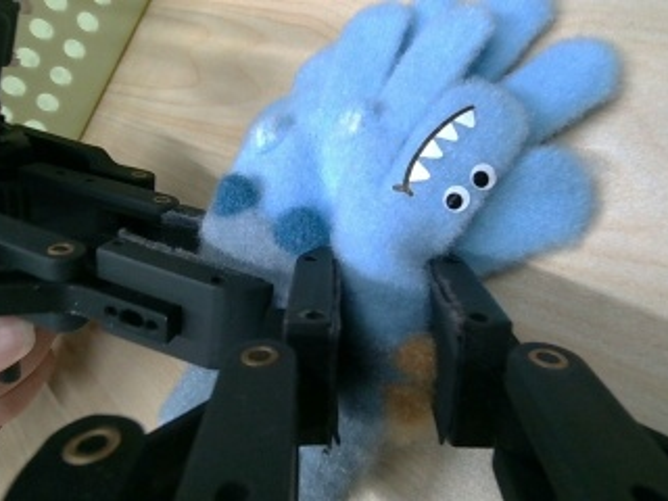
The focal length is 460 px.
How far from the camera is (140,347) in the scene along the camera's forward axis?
173 millimetres

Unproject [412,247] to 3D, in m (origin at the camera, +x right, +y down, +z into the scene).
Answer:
(0.015, -0.001, 0.090)

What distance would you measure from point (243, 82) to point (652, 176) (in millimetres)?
142

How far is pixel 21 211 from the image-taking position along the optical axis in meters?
0.139

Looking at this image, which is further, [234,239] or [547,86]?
[234,239]

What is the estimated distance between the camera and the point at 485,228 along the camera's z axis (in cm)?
9.3

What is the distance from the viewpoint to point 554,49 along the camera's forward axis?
99 millimetres

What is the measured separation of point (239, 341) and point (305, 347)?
0.041m

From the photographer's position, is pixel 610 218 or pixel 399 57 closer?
pixel 610 218

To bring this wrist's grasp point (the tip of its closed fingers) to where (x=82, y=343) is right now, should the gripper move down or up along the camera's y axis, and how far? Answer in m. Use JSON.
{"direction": "down", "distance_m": 0.034}

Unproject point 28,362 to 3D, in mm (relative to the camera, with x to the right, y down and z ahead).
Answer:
(-97, 36, 143)

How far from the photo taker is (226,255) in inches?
4.73

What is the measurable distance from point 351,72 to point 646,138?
0.070m

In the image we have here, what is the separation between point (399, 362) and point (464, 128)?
4.7 centimetres

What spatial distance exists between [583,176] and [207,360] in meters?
0.092

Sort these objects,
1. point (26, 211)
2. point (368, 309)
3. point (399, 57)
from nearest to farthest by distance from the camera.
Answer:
point (368, 309)
point (399, 57)
point (26, 211)

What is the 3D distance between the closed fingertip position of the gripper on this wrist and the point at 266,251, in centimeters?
2.7

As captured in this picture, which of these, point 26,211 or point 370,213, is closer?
point 370,213

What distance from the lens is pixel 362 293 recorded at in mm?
89

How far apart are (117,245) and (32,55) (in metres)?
0.170

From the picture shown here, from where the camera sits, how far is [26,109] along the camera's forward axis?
0.220 metres

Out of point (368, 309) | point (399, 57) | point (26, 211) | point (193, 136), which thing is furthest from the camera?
point (193, 136)

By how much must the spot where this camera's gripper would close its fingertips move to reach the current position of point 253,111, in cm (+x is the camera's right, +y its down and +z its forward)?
(-3.8, -5.9, 5.7)

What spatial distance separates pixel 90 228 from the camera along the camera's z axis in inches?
5.56

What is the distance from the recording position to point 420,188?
91 mm

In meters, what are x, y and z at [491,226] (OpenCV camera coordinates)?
(0.032, -0.005, 0.093)

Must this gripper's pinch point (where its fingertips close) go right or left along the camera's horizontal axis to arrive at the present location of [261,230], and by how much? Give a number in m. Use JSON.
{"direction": "left", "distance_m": 0.027}
